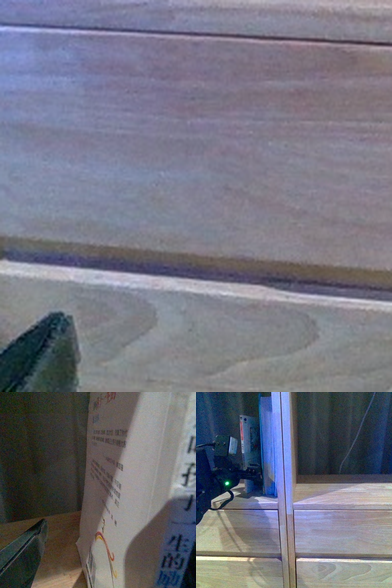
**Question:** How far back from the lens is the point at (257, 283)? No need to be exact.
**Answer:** about 46 centimeters

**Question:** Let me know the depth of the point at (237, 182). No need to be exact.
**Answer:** about 41 centimeters

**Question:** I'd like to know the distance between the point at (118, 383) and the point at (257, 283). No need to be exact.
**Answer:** about 13 centimeters

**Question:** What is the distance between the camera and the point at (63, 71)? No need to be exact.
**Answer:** about 40 centimeters

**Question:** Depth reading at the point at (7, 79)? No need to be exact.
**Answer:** about 41 centimeters

